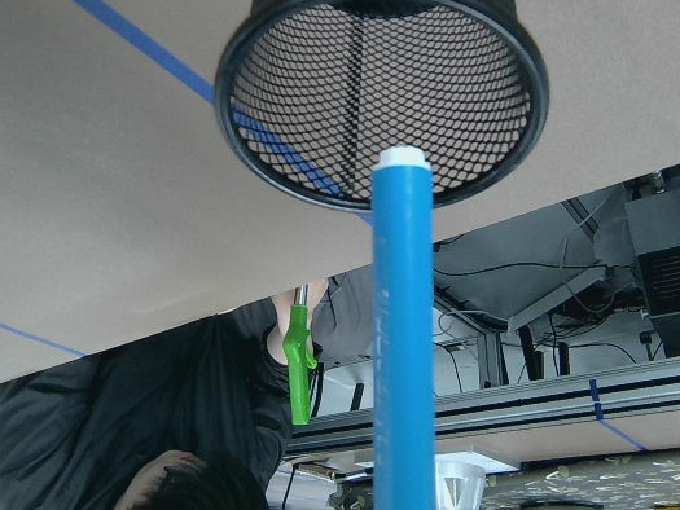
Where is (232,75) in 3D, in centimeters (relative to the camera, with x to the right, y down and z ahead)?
(-2.8, -4.7, 15.5)

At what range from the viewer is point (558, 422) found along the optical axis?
2.934 feet

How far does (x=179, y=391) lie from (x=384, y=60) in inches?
36.28

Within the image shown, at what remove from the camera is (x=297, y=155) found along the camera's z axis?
19.8 centimetres

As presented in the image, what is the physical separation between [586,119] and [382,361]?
0.721ft

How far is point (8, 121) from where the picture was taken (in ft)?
1.061

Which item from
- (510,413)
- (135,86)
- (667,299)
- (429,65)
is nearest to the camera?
(429,65)

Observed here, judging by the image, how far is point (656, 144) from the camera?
30.9cm

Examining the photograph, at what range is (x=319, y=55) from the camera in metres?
0.220

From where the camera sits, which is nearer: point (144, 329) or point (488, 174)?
point (488, 174)

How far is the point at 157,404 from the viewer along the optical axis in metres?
1.004

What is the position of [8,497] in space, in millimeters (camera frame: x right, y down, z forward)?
(-476, 349, 874)

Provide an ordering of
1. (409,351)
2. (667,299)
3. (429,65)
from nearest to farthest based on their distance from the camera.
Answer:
(409,351) → (429,65) → (667,299)

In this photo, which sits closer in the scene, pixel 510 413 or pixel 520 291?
pixel 510 413

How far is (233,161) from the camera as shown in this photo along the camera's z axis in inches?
13.53

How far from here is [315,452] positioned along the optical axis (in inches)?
45.77

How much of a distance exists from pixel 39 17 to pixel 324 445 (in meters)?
1.012

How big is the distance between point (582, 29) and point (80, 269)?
400 mm

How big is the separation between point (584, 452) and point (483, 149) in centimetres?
101.2

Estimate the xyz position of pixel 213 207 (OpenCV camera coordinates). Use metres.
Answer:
(-0.082, -0.031, 0.389)

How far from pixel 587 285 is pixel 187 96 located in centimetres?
178.2

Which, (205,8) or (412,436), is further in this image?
(205,8)

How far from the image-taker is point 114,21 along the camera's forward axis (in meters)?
0.260
